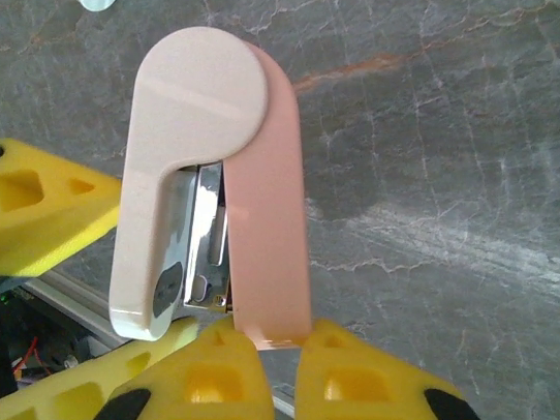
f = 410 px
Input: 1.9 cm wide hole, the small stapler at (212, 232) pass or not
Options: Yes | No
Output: No
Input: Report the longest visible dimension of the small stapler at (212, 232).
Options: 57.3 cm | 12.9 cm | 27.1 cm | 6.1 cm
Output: 6.1 cm
